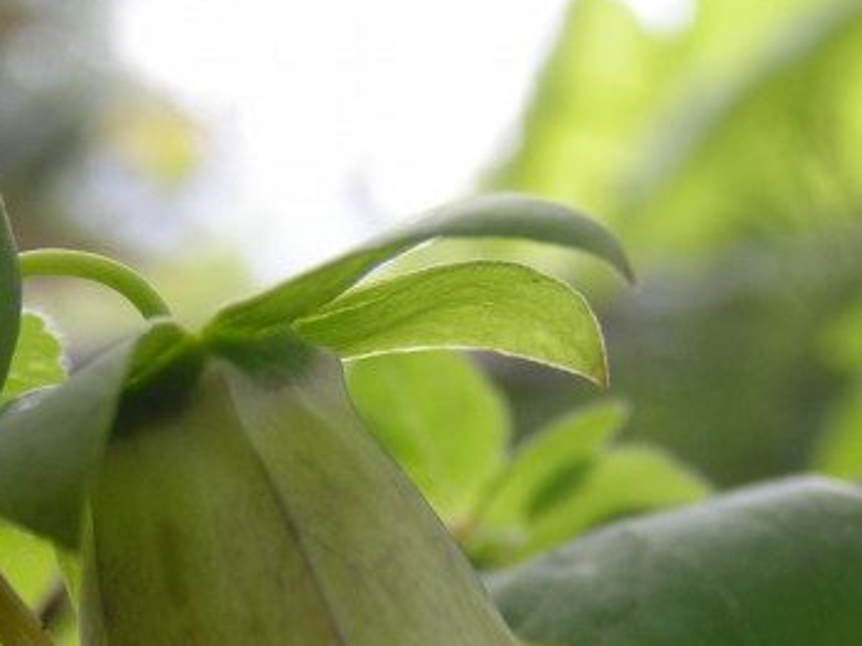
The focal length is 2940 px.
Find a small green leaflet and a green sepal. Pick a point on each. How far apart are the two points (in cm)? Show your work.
Small green leaflet: at (467, 318), depth ~ 15.9 cm
Green sepal: at (418, 234), depth ~ 13.9 cm
Difference across the image ~ 0.4 cm
Depth difference = 15.9 - 13.9 = 2.0 cm
Distance = sqrt(difference across the image**2 + depth difference**2) = sqrt(0.4**2 + 2.0**2) = 2.0 cm
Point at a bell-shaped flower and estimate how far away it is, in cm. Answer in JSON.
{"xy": [276, 630], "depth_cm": 14.7}
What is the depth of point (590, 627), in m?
0.17
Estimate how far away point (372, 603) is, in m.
0.15
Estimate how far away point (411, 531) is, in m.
0.15
